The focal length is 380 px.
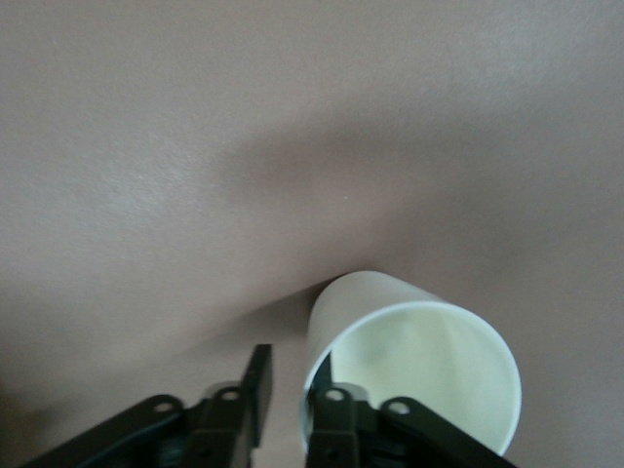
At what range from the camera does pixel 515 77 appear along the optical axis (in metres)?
0.191

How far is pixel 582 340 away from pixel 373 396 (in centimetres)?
13.0

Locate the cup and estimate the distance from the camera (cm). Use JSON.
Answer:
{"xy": [420, 370], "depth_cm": 19.0}

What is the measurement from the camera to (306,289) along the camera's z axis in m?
0.202

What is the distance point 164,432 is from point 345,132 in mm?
148

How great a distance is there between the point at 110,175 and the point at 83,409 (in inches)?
5.04

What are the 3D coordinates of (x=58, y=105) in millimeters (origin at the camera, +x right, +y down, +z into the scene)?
(-121, -62, 176)

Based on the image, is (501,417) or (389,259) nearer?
(501,417)

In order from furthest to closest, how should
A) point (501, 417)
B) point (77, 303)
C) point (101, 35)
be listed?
1. point (77, 303)
2. point (101, 35)
3. point (501, 417)

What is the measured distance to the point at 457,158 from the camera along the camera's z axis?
196 millimetres

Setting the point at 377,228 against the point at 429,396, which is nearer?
the point at 429,396

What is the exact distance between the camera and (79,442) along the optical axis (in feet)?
0.322

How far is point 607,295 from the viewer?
21.7 centimetres

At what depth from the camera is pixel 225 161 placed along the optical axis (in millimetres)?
187

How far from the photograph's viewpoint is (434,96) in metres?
0.189

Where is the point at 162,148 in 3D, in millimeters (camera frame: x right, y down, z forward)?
(-74, -44, 184)

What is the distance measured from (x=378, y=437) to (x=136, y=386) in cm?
15.3

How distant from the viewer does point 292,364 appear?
209 mm
